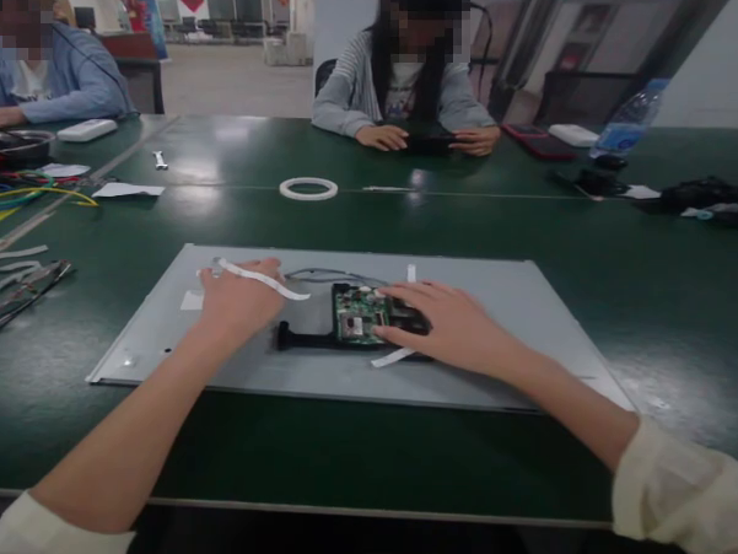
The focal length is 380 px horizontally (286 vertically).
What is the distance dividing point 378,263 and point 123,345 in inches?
12.35

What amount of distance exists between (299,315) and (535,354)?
210mm

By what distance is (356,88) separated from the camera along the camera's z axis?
1149 millimetres

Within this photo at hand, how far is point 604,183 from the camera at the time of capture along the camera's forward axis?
0.790 meters

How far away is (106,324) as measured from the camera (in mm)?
361

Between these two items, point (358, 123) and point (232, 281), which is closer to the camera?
point (232, 281)

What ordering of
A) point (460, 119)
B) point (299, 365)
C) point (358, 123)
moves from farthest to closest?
point (460, 119) → point (358, 123) → point (299, 365)

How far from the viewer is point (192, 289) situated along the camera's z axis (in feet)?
1.346

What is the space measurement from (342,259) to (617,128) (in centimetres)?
86.2

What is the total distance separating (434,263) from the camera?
507mm

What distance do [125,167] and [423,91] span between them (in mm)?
934

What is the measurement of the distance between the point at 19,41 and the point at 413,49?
1.091m

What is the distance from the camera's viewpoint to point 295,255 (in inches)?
19.72

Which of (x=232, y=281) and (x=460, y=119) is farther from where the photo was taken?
(x=460, y=119)

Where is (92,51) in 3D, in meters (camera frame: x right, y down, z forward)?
(-0.829, -0.902, 1.006)

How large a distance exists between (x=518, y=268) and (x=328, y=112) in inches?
32.05

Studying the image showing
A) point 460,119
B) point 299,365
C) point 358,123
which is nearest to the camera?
point 299,365

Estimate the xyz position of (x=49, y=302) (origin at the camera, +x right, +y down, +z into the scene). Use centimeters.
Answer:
(-36.0, 3.9, 37.5)

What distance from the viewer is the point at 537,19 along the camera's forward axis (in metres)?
2.731

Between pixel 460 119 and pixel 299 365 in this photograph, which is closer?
pixel 299 365

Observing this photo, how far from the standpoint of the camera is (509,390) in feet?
1.115

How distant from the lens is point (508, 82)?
119.23 inches

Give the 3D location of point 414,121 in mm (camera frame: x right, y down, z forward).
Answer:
(133, -643, 1224)
